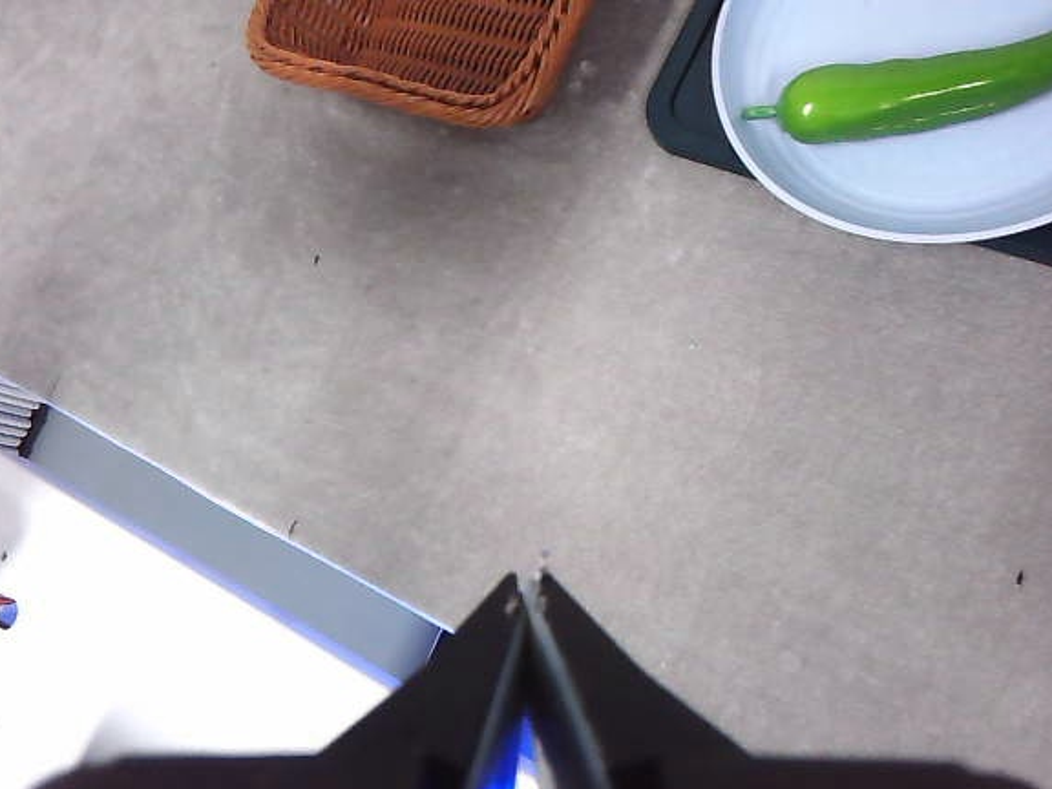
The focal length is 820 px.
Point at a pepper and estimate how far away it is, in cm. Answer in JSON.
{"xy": [901, 95], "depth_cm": 34.2}
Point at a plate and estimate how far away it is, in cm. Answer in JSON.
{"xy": [1010, 172], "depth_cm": 34.6}
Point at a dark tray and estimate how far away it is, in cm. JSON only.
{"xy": [682, 108], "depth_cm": 41.0}
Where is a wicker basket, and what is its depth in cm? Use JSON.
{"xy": [466, 63], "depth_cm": 44.8}
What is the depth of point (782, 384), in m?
0.369
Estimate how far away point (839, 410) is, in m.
0.358
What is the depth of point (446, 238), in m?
0.451
